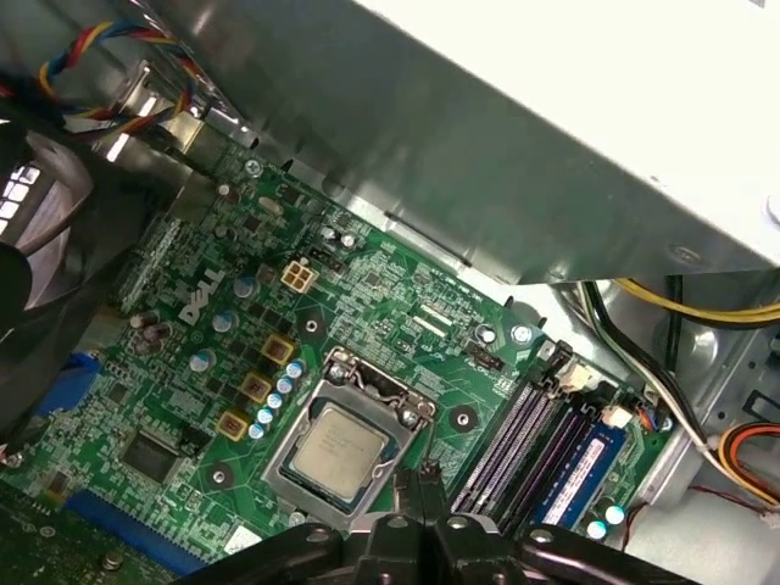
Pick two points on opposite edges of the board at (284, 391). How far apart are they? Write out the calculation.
True size ≈ 15.9 cm
Opposite edges: (189, 551), (380, 232)
Apparent size = sqrt((380 - 189)^2 + (551 - 232)^2) = 372 px
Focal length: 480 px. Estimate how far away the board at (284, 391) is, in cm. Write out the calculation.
Depth = focal length * true size / apparent size = 480 * 15.9 / 372 = 20.5 cm
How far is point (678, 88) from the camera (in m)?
0.063
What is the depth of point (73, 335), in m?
0.153
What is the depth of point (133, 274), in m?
0.204
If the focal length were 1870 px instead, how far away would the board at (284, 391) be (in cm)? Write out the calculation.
Depth = focal length * true size / apparent size = 1870 * 15.9 / 372 = 79.9 cm
